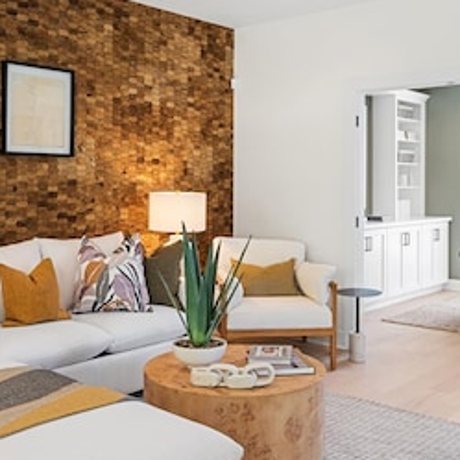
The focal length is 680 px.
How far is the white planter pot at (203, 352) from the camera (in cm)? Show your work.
Edge pixels: (171, 351), (226, 349)
True size ≈ 24.8 cm
Size in pixels = √((226 - 171)² + (351 - 349)²) = 55 px
Distance from the camera = focal length · true size / size in pixels = 680 · 24.8 / 55 = 306.6 cm
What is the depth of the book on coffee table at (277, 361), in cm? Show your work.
Edge pixels: (247, 362), (306, 363)
True size ≈ 27.7 cm
Size in pixels = √((306 - 247)² + (363 - 362)²) = 59 px
Distance from the camera = focal length · true size / size in pixels = 680 · 27.7 / 59 = 319.3 cm
